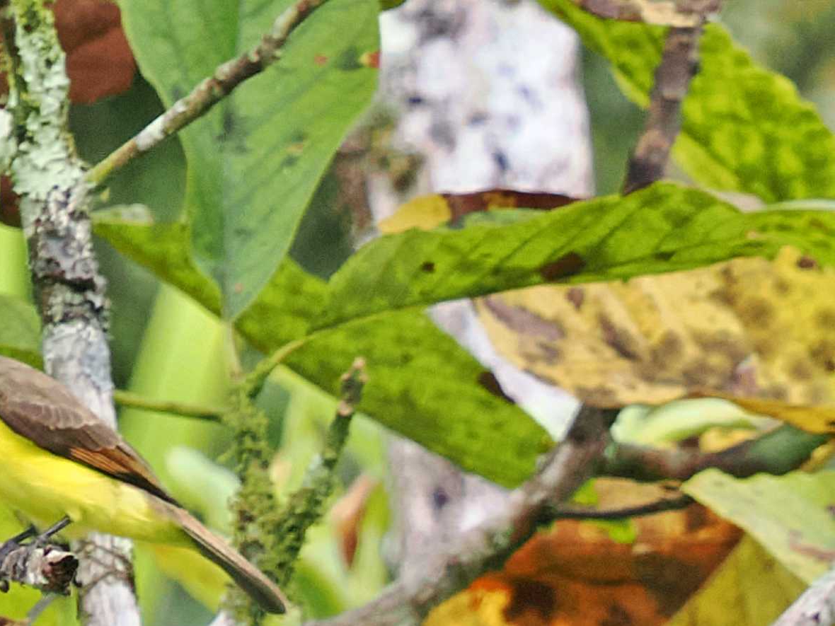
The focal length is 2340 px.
Please report the distance between the lens and the bird at (52, 453).

81.7 centimeters.

Which of the two, the point at (76, 185) or the point at (600, 350), is further from the camera?

The point at (600, 350).

How far does the green leaf at (383, 340) lie from the point of view of this shot?

78.0 centimeters.

